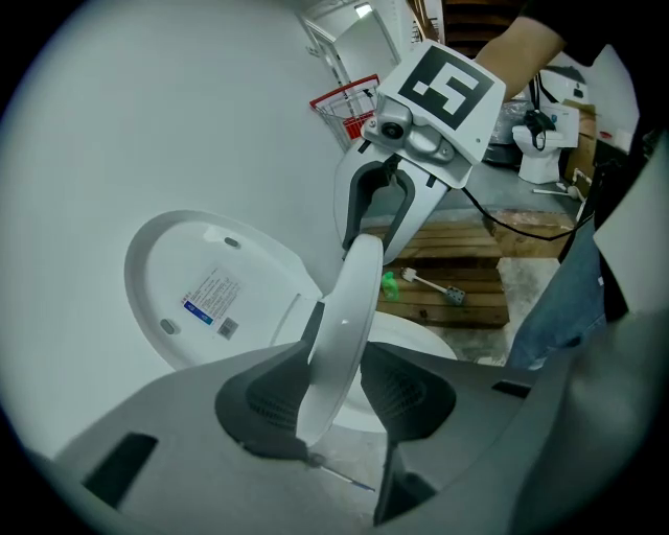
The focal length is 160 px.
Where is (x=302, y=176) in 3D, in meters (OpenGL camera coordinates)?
(-0.168, 0.458, -0.742)

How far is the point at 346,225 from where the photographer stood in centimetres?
15.5

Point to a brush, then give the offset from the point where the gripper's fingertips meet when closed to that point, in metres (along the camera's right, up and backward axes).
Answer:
(434, 287), offset (0.562, -0.079, -0.710)

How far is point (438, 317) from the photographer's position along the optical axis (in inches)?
28.31

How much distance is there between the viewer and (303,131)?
73.2 cm

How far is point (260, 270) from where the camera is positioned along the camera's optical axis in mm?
451

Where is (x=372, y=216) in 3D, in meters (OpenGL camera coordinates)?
(0.291, 0.377, -1.186)

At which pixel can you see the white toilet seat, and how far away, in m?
[350,304], 0.094 m

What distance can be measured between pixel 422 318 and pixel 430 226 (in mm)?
655

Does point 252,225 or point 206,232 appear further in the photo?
point 252,225

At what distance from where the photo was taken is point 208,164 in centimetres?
36.4

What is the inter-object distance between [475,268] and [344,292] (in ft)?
3.560

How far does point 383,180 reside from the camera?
0.510ft

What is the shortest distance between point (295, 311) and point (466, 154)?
0.556 meters

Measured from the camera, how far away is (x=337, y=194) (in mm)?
151

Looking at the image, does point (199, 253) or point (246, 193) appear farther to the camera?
point (246, 193)

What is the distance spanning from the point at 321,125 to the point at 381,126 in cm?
116.3

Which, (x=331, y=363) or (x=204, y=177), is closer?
(x=331, y=363)

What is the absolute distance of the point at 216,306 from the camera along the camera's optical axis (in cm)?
34.2
